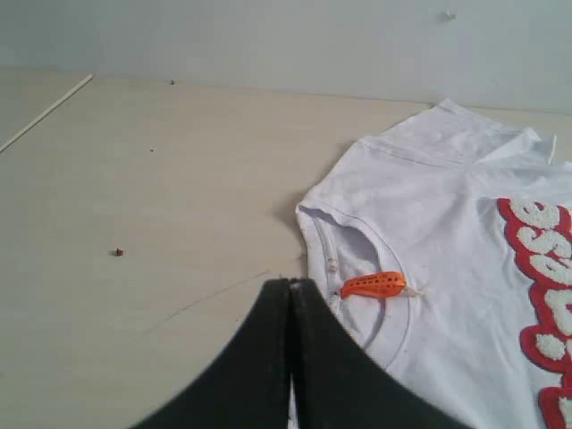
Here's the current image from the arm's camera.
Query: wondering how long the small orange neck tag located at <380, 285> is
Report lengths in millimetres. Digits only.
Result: 46
